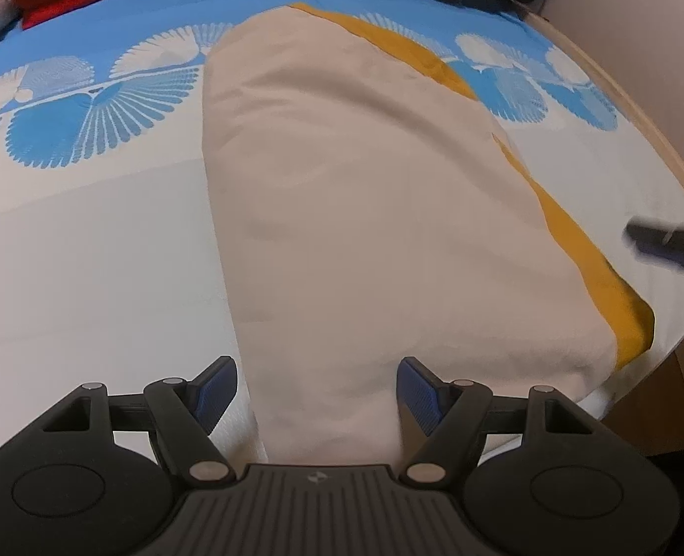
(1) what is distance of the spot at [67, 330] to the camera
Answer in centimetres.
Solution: 22.0cm
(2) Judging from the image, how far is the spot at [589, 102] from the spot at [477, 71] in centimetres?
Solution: 33.4cm
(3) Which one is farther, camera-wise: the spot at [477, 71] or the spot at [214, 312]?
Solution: the spot at [477, 71]
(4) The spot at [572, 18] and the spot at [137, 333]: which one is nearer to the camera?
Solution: the spot at [137, 333]
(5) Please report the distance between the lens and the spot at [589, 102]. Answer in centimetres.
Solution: 61.7cm
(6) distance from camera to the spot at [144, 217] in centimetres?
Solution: 27.8cm
